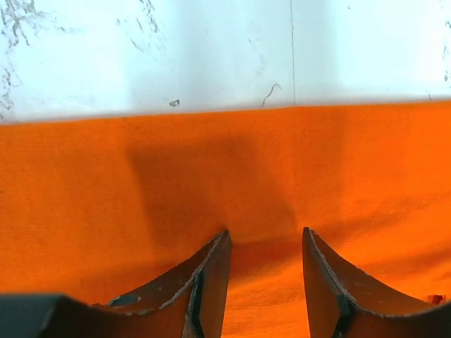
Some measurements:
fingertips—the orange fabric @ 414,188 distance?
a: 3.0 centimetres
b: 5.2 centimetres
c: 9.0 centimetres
c: 9.0 centimetres
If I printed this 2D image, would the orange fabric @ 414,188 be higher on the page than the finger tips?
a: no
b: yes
b: yes
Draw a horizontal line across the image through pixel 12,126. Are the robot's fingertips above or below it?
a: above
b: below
b: below
